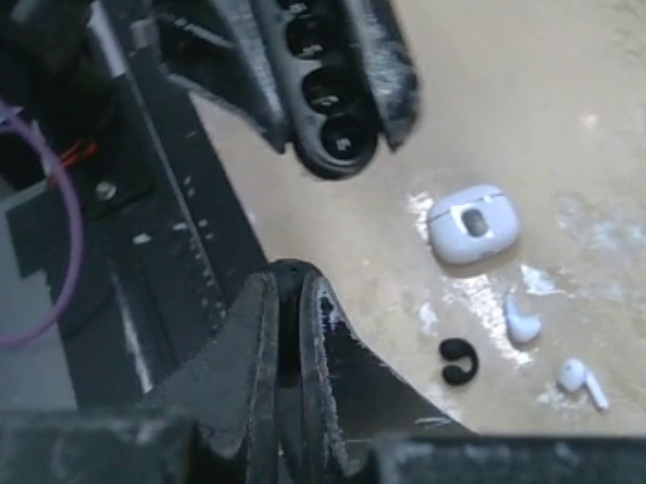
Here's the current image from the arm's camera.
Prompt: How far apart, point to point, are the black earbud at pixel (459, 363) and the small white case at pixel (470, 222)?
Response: distance from the black earbud at pixel (459, 363) to the small white case at pixel (470, 222) is roughly 8.4 cm

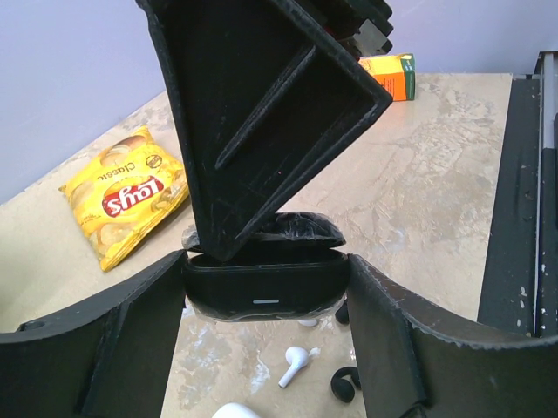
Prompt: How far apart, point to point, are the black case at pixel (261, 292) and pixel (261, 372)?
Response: distance from the black case at pixel (261, 292) to pixel (261, 372) is roughly 17.1 cm

